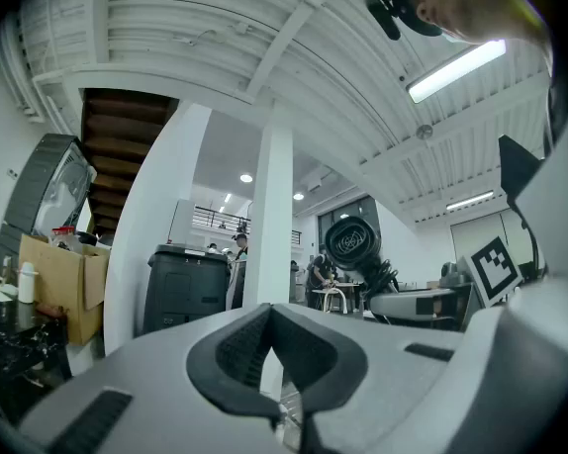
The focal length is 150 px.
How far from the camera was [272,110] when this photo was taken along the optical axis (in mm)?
1245

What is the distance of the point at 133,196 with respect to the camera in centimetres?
64.9

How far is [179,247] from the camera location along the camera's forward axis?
2.581 ft

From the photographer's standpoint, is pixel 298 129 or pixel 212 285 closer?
pixel 212 285

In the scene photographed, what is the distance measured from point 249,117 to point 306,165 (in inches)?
197.34

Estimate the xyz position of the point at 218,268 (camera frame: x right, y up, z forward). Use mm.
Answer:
(-461, -293, 965)

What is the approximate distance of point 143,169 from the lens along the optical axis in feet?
2.33

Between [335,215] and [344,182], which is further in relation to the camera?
[335,215]

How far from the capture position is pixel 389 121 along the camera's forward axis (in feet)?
4.54

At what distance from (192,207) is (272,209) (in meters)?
1.72

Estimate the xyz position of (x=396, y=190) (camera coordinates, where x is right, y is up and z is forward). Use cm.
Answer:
(231.5, 76.3, 269.4)

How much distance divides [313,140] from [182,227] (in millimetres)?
2045

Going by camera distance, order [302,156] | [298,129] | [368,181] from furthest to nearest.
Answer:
[302,156], [368,181], [298,129]

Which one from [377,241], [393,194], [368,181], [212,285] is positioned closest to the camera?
[377,241]

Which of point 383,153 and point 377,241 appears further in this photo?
point 383,153

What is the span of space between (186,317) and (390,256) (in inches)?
232.14

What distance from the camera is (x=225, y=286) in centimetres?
98.9

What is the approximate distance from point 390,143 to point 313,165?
14.505 ft

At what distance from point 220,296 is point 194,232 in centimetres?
531.8

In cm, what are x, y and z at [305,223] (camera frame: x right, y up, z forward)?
(117.4, 22.2, 821.0)

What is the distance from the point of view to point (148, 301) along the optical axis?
2.129 ft

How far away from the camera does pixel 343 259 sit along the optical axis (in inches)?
7.04

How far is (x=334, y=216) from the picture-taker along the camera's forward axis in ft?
23.68
